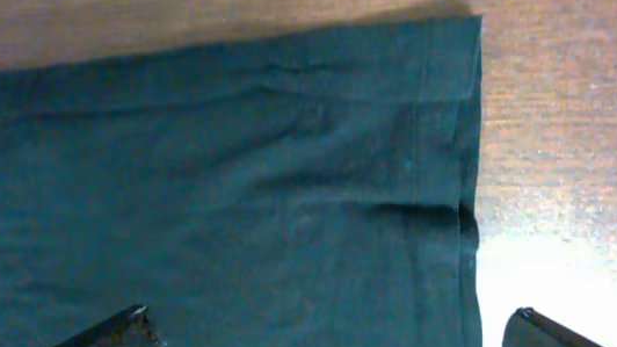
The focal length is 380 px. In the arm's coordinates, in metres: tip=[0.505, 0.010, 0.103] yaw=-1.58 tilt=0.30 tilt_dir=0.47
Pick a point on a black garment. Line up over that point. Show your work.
Black garment: pixel (226, 183)
Spot straight below the gripper: (360, 223)
Error right in the picture ≈ -0.074 m
Error up in the picture ≈ 0.019 m
Picture right, in the arm's axes = (cos(yaw), sin(yaw)) = (cos(-1.58), sin(-1.58)) = (-0.009, -1.000)
Picture up, in the arm's axes = (-sin(yaw), cos(yaw)) = (1.000, -0.009)
Move = error right · picture right + error up · picture up = -0.074 · (-0.009, -1.000) + 0.019 · (1.000, -0.009) = (0.020, 0.074) m
New position = tip + move = (0.505, 0.010) + (0.020, 0.074) = (0.525, 0.084) m
Length of the move = √(0.020² + 0.074²) = 0.077 m
Already lined up (within 0.02 m)? 0.077 ≥ 0.02, so no
